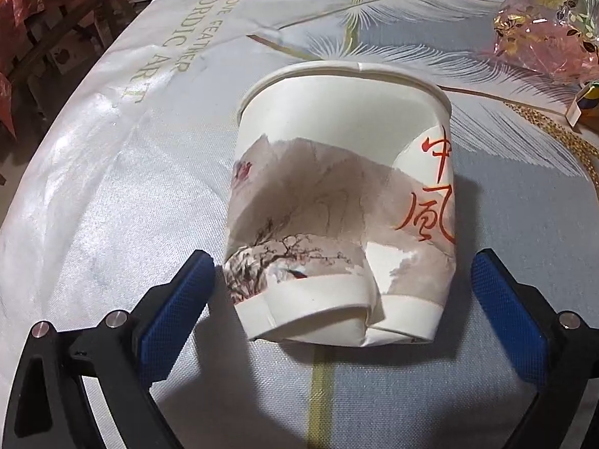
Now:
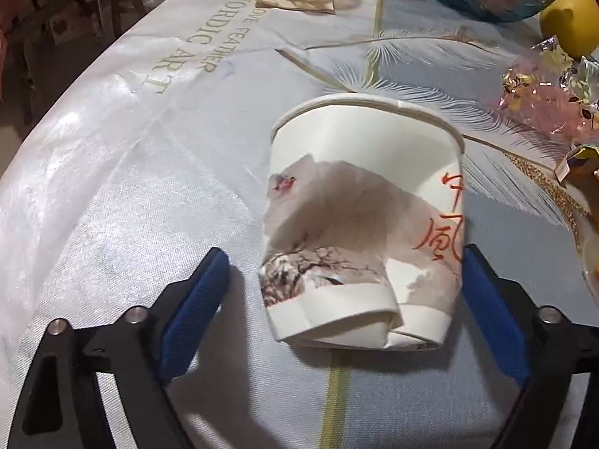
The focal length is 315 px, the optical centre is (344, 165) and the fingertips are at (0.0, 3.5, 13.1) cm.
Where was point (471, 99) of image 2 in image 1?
[464, 50]
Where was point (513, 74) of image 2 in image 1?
[504, 17]
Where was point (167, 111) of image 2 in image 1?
[146, 118]
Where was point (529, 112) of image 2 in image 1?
[528, 55]
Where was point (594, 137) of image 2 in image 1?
out of view
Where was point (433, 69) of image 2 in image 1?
[418, 25]
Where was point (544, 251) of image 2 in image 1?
[560, 208]
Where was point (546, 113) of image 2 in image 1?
[547, 53]
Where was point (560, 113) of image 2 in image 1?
[562, 51]
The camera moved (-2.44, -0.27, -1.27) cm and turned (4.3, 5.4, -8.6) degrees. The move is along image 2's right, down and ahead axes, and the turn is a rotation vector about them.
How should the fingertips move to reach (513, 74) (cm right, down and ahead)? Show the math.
Same point in image 1: (504, 17)
Lens distortion: too large to triangulate
Estimated depth ≈ 21.7 cm
Right of the camera ≈ 13.5 cm
Down from the camera ≈ -7.2 cm
Offset = (right, down, depth) - fingertips = (13.5, -7.2, 21.7) - (0.0, 3.5, 13.1) = (13.5, -10.7, 8.6) cm
Is that point where the fingertips would close? no
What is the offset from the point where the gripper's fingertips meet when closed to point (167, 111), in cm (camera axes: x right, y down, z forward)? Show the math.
Same point in image 1: (146, 118)
Lens distortion: too large to triangulate
Estimated depth ≈ 16.3 cm
Right of the camera ≈ -10.4 cm
Down from the camera ≈ -3.2 cm
Offset = (right, down, depth) - fingertips = (-10.4, -3.2, 16.3) - (0.0, 3.5, 13.1) = (-10.4, -6.7, 3.2) cm
Is that point where the fingertips would close? no
